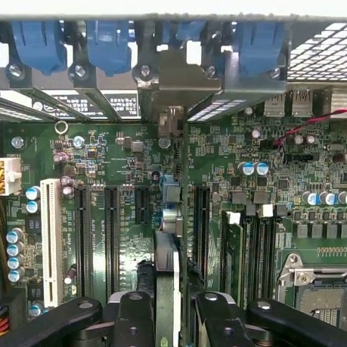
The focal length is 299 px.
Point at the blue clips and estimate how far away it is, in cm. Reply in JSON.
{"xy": [108, 46], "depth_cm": 8.0}
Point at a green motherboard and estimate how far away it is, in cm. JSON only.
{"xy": [331, 189], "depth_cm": 20.7}
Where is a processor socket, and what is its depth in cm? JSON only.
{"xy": [331, 291], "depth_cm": 21.2}
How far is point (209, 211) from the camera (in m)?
0.21
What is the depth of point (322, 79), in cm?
16.3
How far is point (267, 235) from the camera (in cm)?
20.7
